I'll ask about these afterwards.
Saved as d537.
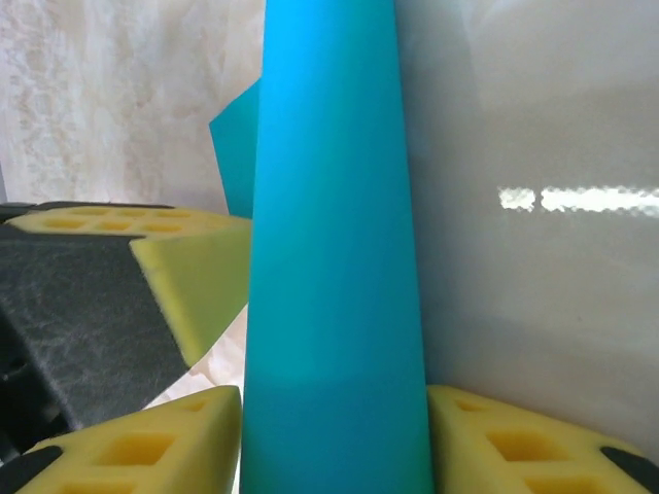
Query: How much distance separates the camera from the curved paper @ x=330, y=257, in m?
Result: 0.071 m
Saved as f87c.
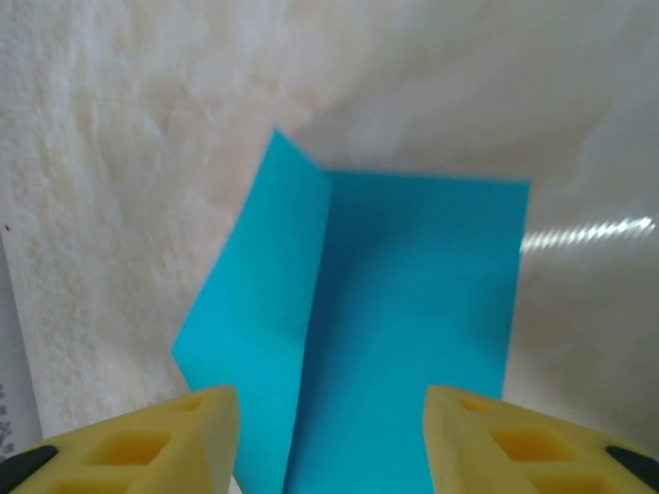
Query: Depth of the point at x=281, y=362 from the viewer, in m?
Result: 0.168 m
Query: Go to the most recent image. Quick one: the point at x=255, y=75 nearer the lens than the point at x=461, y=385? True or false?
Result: false
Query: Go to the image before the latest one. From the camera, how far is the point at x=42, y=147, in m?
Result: 0.329 m
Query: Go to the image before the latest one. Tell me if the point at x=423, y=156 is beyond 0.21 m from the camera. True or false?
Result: false
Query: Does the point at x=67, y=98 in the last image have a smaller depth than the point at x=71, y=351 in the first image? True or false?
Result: false
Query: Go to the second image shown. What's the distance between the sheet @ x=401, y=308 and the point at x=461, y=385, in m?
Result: 0.028 m
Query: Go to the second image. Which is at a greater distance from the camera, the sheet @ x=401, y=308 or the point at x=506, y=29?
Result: the sheet @ x=401, y=308
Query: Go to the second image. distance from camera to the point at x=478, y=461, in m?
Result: 0.062 m
